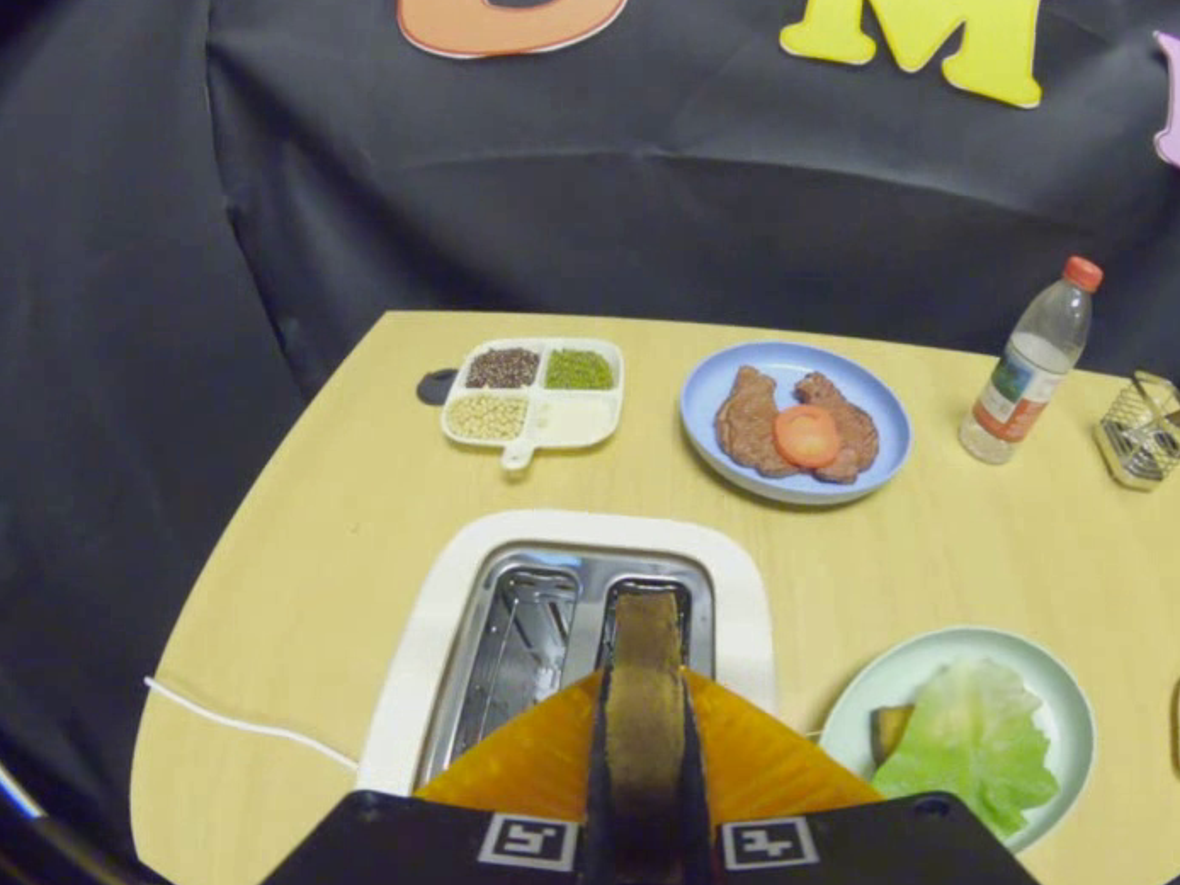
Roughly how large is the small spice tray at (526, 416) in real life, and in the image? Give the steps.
Actual span ≈ 15.8 cm
Edge pixels: (444, 404), (621, 404)
Span in the image = 621 - 444 = 177 px
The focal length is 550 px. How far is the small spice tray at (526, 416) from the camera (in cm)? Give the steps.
Distance from the camera = focal length * actual span / span in the image = 550 * 15.8 / 177 = 49.1 cm
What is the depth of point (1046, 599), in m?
0.343
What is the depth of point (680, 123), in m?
0.534
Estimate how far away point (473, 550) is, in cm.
18.2
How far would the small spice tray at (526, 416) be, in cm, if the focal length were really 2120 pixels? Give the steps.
Distance from the camera = focal length * actual span / span in the image = 2120 * 15.8 / 177 = 189.2 cm
